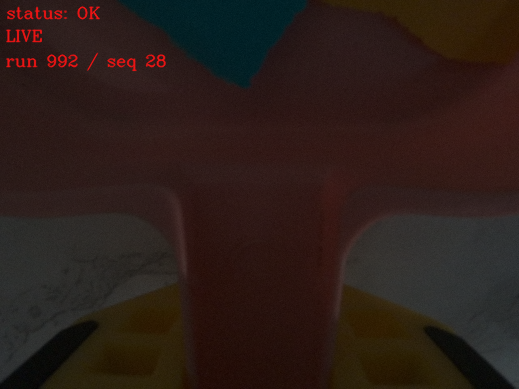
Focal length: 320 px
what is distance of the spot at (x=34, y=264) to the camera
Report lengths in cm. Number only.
9.4
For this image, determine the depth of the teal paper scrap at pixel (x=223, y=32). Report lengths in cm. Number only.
6.4
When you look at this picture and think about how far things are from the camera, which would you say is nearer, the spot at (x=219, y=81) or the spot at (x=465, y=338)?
spot at (x=219, y=81)
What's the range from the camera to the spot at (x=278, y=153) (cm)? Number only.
6.1
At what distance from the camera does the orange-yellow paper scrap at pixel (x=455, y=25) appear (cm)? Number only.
6.3
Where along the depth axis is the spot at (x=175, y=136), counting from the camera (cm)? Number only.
6.9
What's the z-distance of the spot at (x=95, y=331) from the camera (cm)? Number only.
6.2
